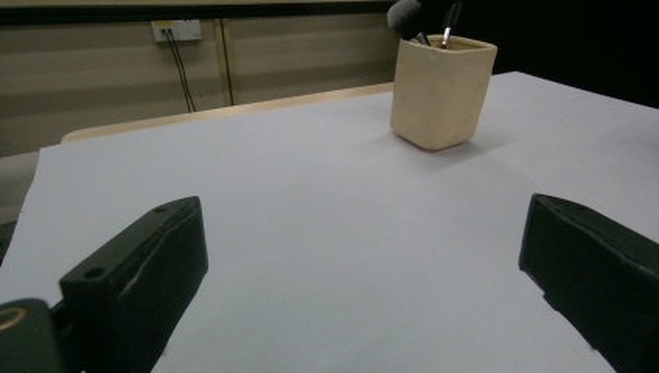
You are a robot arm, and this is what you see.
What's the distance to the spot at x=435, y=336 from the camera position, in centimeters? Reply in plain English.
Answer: It's roughly 18.6cm from the lens.
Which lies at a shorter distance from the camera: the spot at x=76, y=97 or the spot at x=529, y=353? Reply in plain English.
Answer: It's the spot at x=529, y=353.
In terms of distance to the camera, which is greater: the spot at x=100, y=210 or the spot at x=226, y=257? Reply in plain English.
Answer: It would be the spot at x=100, y=210.
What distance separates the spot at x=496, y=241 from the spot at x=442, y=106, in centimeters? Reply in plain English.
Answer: About 14.9cm.
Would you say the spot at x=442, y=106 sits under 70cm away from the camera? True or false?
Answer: True.
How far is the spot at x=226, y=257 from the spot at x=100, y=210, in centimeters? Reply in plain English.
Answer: 12.5cm or so.
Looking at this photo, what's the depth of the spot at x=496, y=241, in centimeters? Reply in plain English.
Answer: That's 25.2cm.
